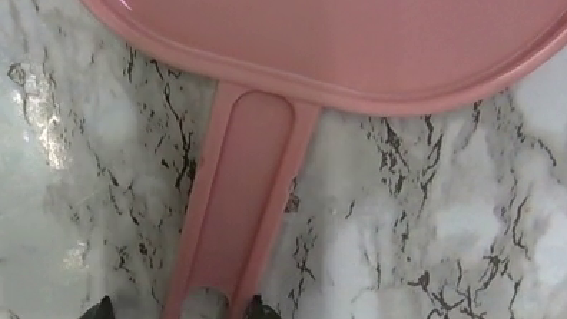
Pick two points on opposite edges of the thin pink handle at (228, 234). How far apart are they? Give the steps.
Real span ≈ 2.2 cm
Opposite edges: (185, 223), (271, 246)
Span in pixels = √((271 − 185)² + (246 − 223)²) = 89 px
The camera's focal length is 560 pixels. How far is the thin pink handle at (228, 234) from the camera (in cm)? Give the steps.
Distance = focal length × real span / span in pixels = 560 × 2.2 / 89 = 13.8 cm
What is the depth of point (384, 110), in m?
0.122
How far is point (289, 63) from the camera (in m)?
0.120
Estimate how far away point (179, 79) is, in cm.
12.6
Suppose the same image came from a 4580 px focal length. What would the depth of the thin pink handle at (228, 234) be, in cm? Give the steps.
Distance = focal length × real span / span in pixels = 4580 × 2.2 / 89 = 113.2 cm
